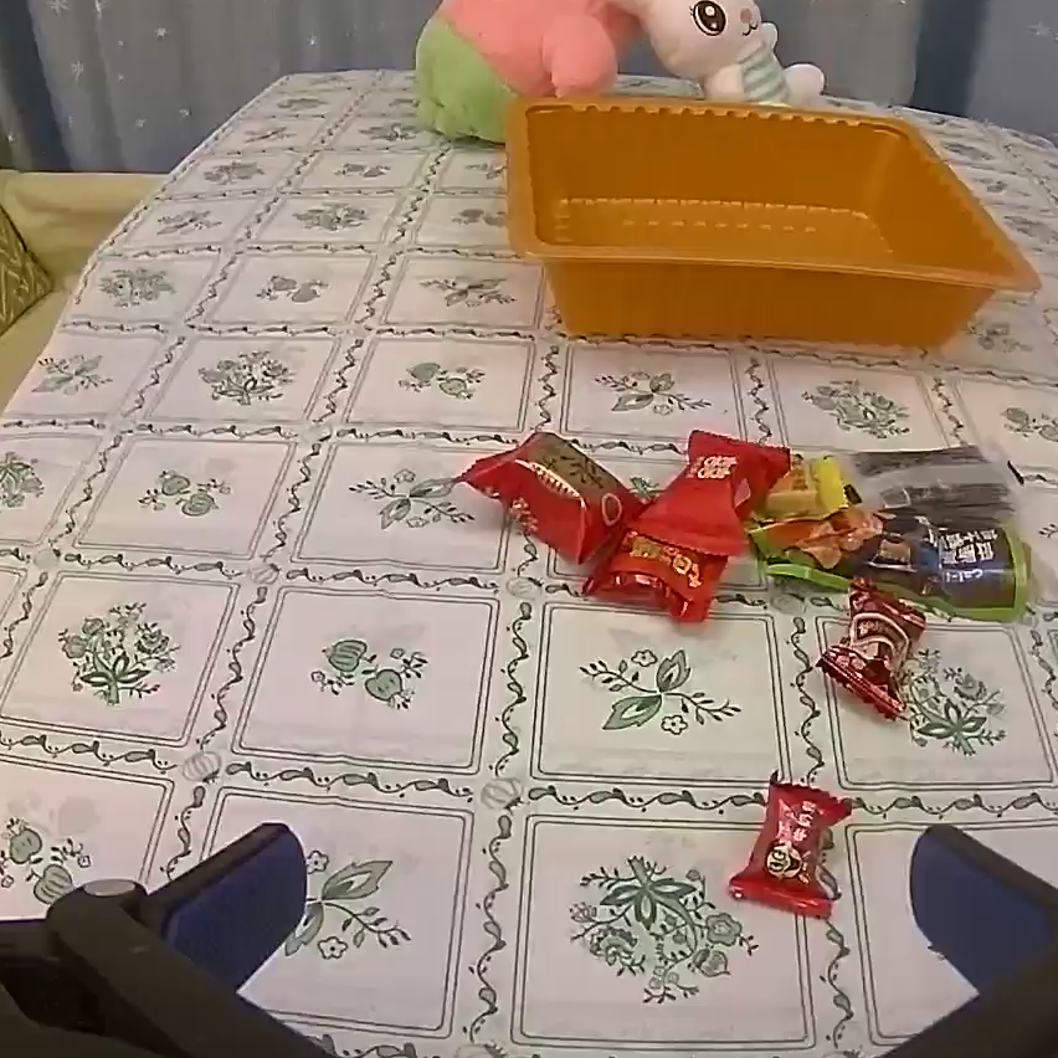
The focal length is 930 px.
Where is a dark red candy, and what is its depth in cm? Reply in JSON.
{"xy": [869, 631], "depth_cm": 32.5}
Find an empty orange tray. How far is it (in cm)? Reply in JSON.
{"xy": [956, 234], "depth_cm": 48.7}
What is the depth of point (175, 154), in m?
1.13
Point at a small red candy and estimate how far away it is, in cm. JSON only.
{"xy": [789, 846], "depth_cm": 26.4}
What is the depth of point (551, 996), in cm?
24.7
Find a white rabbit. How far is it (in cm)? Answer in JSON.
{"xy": [722, 22], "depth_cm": 59.1}
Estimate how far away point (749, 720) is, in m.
0.32
